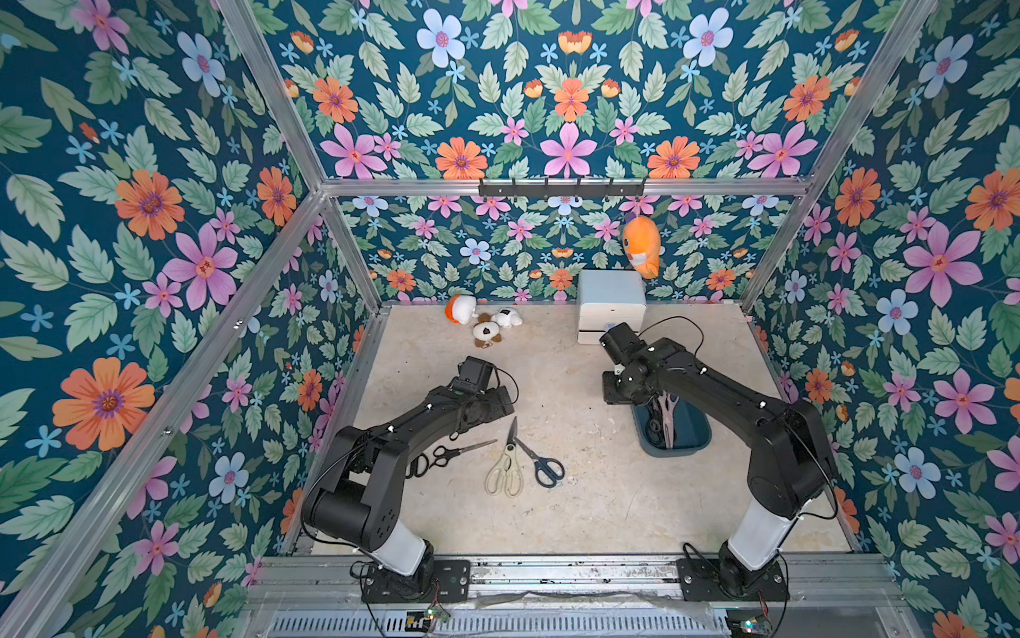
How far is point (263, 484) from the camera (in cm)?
79.3
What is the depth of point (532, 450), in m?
0.925
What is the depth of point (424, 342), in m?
1.143
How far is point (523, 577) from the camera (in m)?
0.767
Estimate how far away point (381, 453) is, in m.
0.469
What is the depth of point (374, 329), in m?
1.200
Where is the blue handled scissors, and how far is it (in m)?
(547, 471), 0.892 m
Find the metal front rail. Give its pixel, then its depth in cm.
(302, 596), 74.0 cm
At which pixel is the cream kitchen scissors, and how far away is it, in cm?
(507, 477), 87.8 cm
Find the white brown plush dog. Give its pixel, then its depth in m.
(486, 331), 1.113 m
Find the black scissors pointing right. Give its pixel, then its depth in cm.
(441, 454), 91.7 cm
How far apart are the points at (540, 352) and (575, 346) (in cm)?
10.2
